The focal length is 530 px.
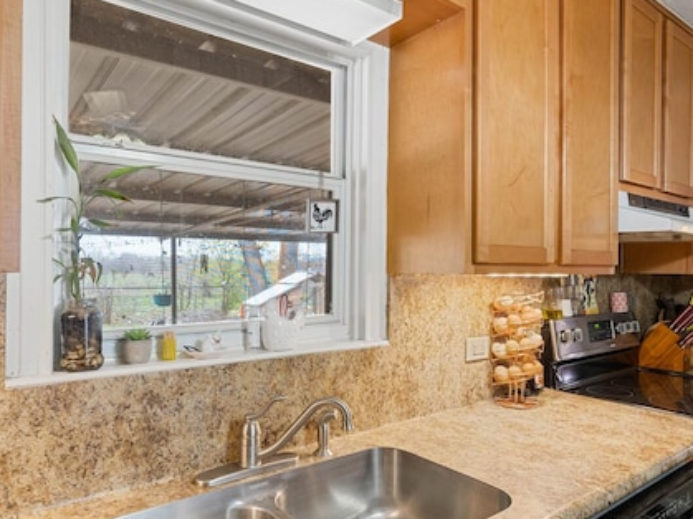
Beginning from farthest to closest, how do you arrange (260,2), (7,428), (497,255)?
(497,255)
(260,2)
(7,428)

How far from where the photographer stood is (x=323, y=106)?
5.47 ft

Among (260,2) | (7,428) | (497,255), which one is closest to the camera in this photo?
(7,428)

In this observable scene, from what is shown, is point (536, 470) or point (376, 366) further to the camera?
point (376, 366)

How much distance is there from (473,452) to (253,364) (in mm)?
632

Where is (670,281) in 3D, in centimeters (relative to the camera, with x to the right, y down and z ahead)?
(190, 13, 312)

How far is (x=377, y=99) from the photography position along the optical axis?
1661mm

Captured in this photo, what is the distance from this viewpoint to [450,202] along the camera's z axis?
1.47 metres

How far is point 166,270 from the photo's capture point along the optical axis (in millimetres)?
1356

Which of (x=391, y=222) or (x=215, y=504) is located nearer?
(x=215, y=504)

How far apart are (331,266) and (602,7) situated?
1341 millimetres

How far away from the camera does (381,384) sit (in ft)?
5.33

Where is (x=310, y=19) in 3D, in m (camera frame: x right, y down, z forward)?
(-0.09, -0.61, 1.34)

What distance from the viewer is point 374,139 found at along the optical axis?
5.45 feet

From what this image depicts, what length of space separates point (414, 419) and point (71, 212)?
3.81 ft

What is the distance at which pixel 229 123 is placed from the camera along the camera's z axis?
1.47 meters

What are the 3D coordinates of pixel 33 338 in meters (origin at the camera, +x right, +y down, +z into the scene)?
(-0.64, 0.16, 1.07)

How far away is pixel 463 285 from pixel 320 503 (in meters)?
0.88

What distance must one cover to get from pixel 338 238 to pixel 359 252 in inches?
3.2

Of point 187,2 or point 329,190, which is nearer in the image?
point 187,2

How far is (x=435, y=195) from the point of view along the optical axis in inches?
59.7

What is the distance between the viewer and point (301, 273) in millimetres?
1613

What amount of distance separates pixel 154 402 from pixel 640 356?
2330 millimetres
